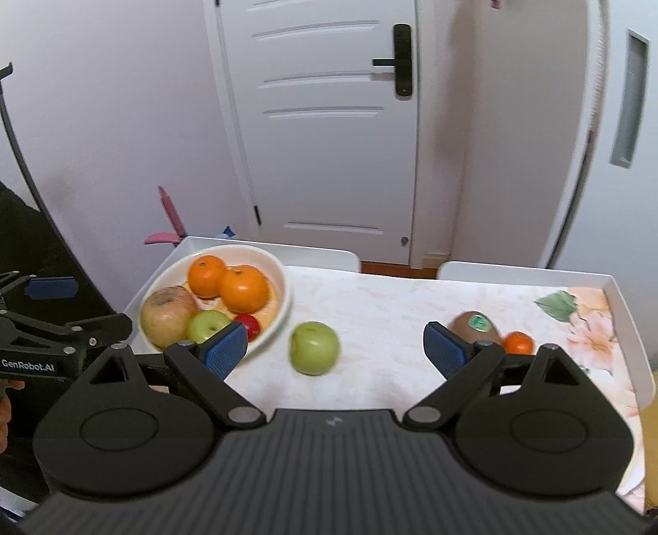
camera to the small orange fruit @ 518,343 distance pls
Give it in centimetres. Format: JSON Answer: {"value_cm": 26.9}
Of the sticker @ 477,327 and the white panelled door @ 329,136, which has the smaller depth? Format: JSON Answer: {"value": "sticker"}
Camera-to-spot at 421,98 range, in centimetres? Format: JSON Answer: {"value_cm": 98.6}
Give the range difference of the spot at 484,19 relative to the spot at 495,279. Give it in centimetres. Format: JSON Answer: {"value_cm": 22.6}
